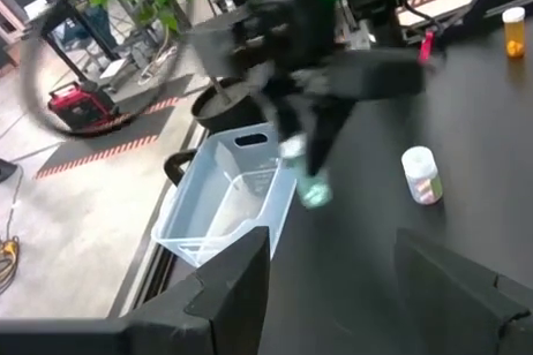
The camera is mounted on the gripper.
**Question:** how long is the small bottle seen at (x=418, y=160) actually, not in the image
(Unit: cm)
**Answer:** approximately 6.6 cm

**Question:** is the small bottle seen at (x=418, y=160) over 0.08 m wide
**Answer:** no

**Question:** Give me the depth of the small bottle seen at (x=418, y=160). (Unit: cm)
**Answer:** approximately 39.5 cm

